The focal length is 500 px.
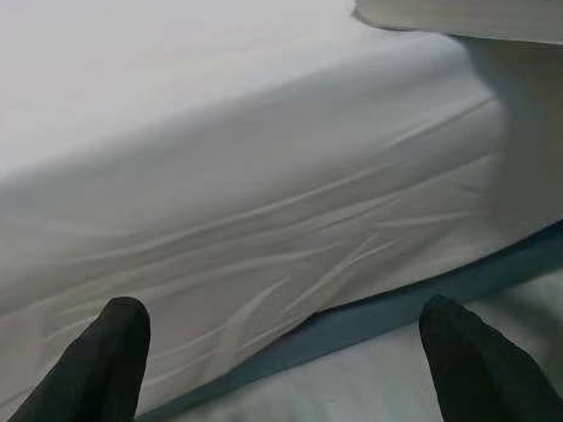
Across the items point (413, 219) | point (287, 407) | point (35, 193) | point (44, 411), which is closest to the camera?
point (44, 411)

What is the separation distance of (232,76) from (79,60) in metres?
0.057

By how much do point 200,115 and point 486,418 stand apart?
0.430ft

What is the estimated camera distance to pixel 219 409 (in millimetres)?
587

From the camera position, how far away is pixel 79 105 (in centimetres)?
17.4

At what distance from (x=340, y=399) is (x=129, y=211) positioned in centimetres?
47.5

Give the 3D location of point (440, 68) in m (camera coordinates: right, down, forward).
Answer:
(0.057, -0.051, 0.187)

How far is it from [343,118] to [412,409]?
1.592 feet

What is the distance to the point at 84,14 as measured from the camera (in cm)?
19.4

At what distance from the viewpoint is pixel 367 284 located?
291 mm

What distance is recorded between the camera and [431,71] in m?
0.187

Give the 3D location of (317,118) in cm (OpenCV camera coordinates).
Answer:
(1.3, -3.3, 18.6)

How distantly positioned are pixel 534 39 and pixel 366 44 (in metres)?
0.058

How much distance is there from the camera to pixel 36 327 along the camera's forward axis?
0.691ft

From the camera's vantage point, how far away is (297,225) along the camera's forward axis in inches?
8.63

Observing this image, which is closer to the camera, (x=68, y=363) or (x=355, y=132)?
(x=68, y=363)

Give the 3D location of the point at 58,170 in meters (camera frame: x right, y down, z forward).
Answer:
(-0.076, -0.014, 0.167)

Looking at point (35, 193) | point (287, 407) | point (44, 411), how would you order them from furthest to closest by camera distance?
point (287, 407)
point (35, 193)
point (44, 411)

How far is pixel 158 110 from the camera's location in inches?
6.84

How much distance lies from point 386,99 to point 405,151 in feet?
0.089

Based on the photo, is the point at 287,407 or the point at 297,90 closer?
the point at 297,90

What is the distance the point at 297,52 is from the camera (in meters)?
0.182
